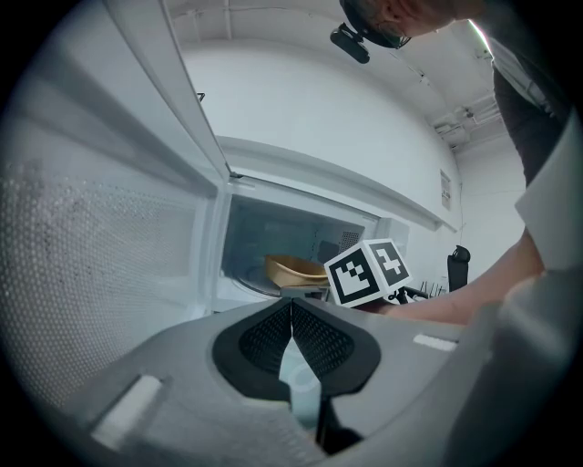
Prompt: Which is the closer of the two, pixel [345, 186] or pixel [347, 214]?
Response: pixel [347, 214]

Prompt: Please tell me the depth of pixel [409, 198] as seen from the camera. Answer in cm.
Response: 115.6

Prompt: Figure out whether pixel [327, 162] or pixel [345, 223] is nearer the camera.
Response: pixel [345, 223]

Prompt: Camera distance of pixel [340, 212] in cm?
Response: 26.5

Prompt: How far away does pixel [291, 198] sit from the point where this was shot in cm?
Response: 23.3

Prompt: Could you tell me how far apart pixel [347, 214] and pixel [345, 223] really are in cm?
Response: 2.6

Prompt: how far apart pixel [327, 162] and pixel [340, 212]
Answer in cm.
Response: 88.3

